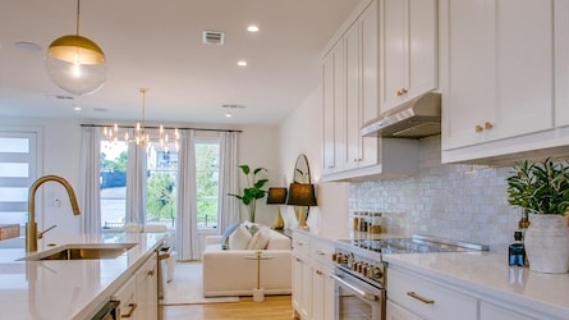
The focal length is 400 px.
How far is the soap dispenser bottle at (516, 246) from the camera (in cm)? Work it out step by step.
Opposite edges: (516, 230), (516, 266)
Actual span ≈ 15.4 cm
Span in pixels = 266 - 230 = 36 px
Depth = focal length · actual span / span in pixels = 400 · 15.4 / 36 = 171.1 cm
